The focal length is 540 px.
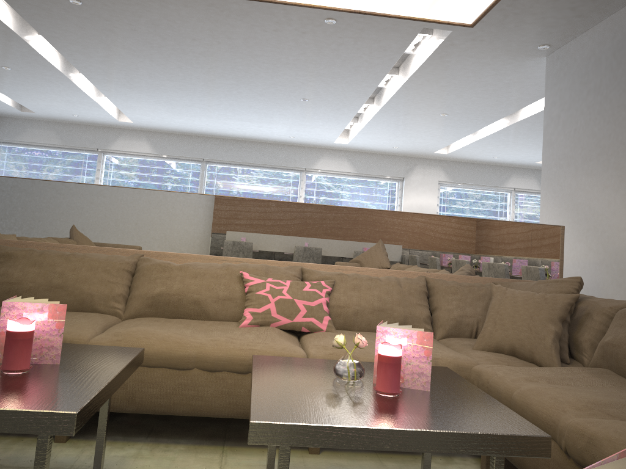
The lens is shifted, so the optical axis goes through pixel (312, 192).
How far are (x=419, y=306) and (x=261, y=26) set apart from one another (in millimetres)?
2730

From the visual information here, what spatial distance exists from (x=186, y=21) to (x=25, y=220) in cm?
225

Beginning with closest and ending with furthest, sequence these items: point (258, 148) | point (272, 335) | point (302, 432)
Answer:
point (302, 432) < point (272, 335) < point (258, 148)

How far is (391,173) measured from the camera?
31.6 ft

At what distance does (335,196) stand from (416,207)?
1458 mm

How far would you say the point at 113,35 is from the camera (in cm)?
483

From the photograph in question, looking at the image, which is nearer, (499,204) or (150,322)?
(150,322)

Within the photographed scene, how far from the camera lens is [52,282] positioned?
95.2 inches

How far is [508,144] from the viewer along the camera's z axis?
315 inches

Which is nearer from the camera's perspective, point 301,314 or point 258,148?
point 301,314

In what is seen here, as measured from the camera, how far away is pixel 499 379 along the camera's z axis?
6.19 feet

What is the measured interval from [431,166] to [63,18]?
6772mm

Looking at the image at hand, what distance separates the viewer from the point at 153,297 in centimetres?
244

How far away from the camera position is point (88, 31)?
4779 millimetres

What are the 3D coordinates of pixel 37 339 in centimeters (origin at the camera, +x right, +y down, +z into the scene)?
(-73, 39, 144)

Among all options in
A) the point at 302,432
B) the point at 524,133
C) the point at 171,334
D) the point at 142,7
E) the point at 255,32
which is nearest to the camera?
the point at 302,432

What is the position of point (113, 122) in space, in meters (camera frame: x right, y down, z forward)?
(-3.24, -1.13, 8.77)

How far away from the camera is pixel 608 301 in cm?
228

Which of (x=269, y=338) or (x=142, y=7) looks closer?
(x=269, y=338)

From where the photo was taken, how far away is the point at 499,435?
1165mm

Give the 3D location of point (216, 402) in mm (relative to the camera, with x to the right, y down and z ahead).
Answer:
(-353, 769, 1969)

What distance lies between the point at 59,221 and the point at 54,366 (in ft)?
5.05

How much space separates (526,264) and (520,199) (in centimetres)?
748
